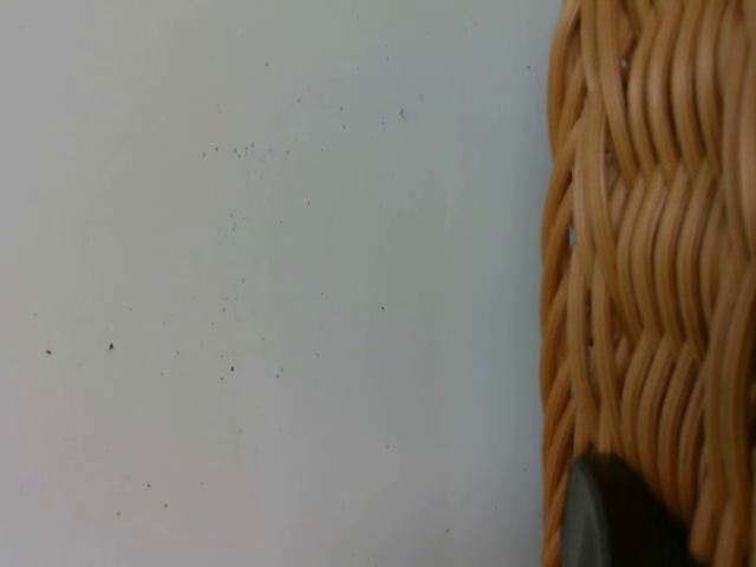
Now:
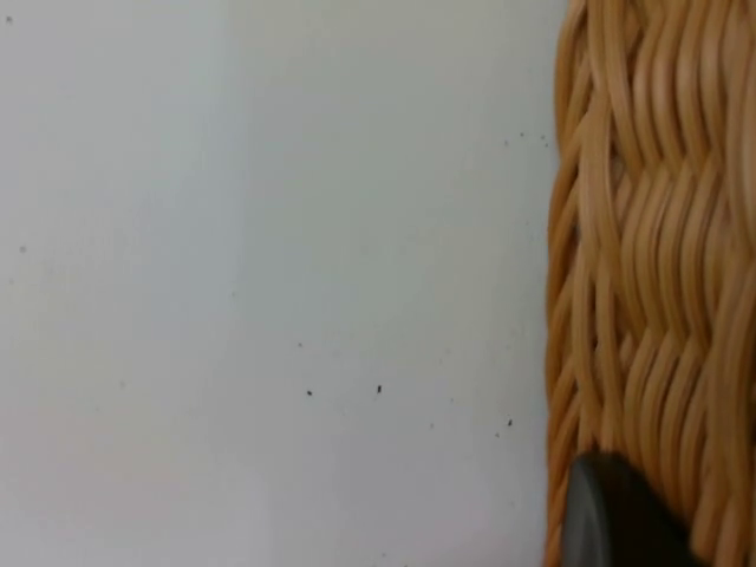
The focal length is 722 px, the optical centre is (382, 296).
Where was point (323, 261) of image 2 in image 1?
[53, 251]
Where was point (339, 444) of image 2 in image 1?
[82, 395]
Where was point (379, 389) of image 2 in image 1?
[114, 349]
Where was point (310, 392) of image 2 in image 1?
[51, 355]
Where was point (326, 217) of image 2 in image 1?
[53, 217]
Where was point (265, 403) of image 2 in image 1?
[11, 365]
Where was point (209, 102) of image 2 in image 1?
out of view
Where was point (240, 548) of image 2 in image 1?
[0, 480]
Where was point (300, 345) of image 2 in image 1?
[39, 318]
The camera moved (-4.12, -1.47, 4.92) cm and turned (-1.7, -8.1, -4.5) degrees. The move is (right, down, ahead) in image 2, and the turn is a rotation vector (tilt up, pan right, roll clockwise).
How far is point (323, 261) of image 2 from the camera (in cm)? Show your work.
Match in image 1: (53, 251)
Lens distortion: small
Corrected for the turn = (53, 251) rotated by (1.7, 8.1, 4.5) degrees = (174, 212)
Disparity in x = 174 - 323 = -149 px
Pixels from centre = 174 - 382 = -208 px
Depth = (focal length · move right - pixels from centre · move ahead) / disparity = (722 · (-4.12) - (-208) · 4.92) / (-149) = (-2974.64 - (-1023.36)) / (-149) = -1951.28 / (-149) = 13.1 cm
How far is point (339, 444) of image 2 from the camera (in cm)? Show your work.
Match in image 1: (82, 395)
Lens distortion: small
Corrected for the turn = (82, 395) rotated by (1.7, 8.1, 4.5) degrees = (191, 350)
Disparity in x = 191 - 339 = -148 px
Pixels from centre = 191 - 382 = -191 px
Depth = (focal length · move right - pixels from centre · move ahead) / disparity = (722 · (-4.12) - (-191) · 4.92) / (-148) = (-2974.64 - (-939.72)) / (-148) = -2034.92 / (-148) = 13.7 cm
